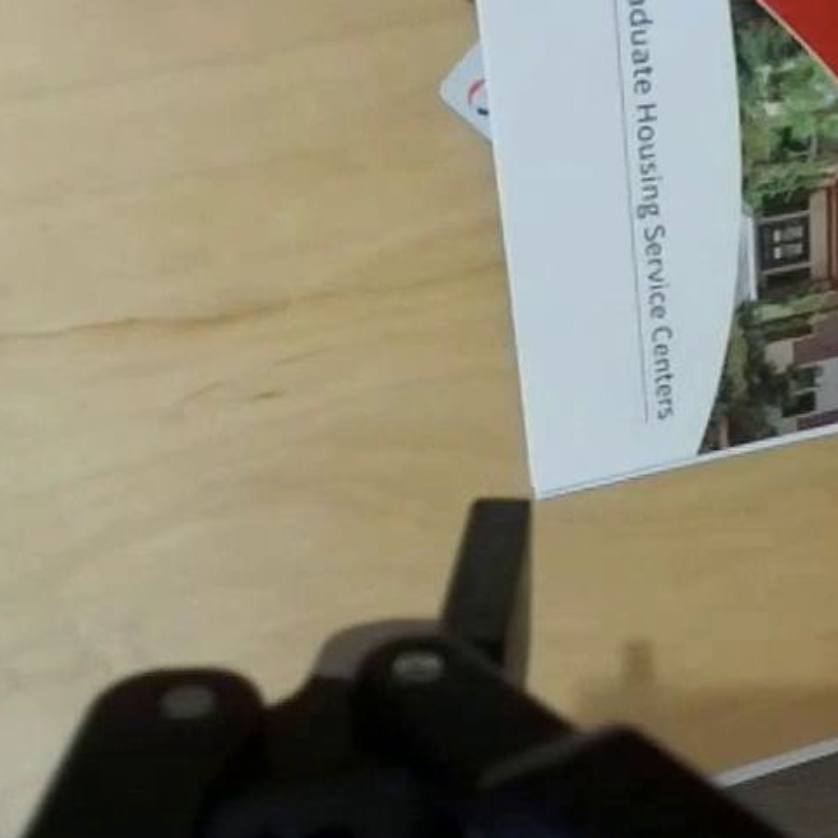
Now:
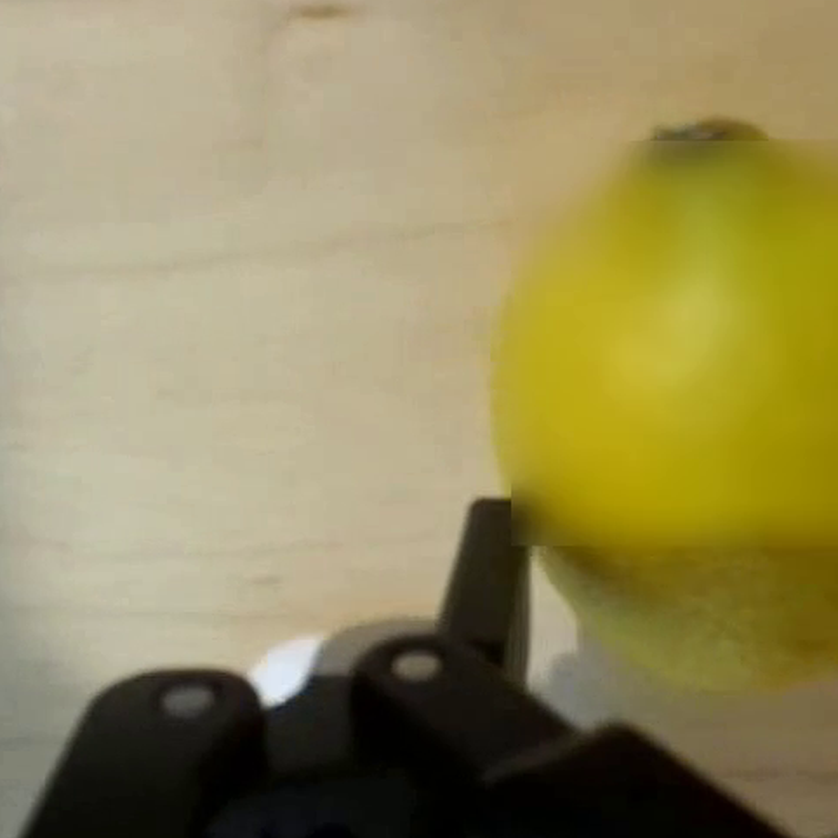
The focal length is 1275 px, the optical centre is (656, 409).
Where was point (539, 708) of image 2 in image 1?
on the gripper
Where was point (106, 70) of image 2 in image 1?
out of view
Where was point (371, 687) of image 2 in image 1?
on the gripper
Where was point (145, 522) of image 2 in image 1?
out of view
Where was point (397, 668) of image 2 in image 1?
on the gripper
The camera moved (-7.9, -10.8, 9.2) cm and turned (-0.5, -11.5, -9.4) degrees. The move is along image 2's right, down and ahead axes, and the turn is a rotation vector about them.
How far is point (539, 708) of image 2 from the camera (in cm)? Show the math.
In image 1: it moves with the camera, so can't triangulate
Depth by eye: about 11.0 cm
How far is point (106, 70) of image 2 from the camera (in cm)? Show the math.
In image 1: out of view, so can't triangulate
Depth by eye: about 17.5 cm
